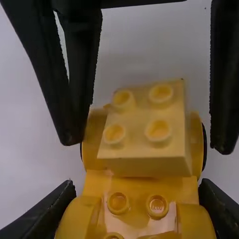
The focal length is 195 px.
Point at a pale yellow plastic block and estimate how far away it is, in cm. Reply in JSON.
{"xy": [138, 128], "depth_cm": 7.5}
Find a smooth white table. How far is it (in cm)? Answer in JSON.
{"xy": [8, 164], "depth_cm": 12.4}
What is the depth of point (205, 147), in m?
0.093
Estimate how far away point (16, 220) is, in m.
0.059
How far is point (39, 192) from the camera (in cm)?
11.1
